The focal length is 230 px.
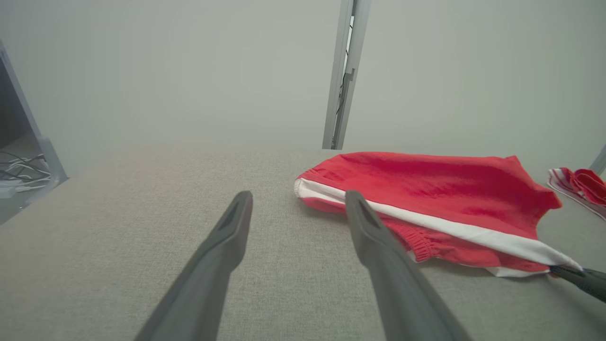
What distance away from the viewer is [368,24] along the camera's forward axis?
0.62 meters

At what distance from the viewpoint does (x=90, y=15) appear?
54.3 cm

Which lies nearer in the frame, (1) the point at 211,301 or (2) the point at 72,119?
(1) the point at 211,301

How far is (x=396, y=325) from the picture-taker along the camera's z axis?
0.06 meters

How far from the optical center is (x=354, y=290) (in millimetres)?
206

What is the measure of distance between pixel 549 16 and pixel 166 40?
1049mm

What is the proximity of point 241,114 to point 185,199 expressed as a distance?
0.49 meters

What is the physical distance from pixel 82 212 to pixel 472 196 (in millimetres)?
468

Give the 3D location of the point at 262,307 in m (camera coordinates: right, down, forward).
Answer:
(-0.033, 0.103, 0.187)

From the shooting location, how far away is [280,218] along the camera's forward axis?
10.76 inches

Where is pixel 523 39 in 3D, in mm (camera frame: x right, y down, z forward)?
(625, -403, 623)

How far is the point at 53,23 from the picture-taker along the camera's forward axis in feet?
1.77

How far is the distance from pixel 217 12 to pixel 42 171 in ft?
2.58

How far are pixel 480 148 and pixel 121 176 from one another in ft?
3.31

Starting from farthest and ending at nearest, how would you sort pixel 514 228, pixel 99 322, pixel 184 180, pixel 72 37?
pixel 72 37 > pixel 184 180 > pixel 514 228 > pixel 99 322

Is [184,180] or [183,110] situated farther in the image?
[183,110]

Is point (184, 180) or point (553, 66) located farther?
point (553, 66)

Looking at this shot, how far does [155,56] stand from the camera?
624 millimetres

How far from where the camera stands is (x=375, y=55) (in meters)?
0.66

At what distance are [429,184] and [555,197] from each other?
145mm

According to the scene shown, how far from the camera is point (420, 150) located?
80.7 centimetres

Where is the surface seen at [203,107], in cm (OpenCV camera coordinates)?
(-30.8, -22.7, 71.0)

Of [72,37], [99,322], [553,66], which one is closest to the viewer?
[99,322]
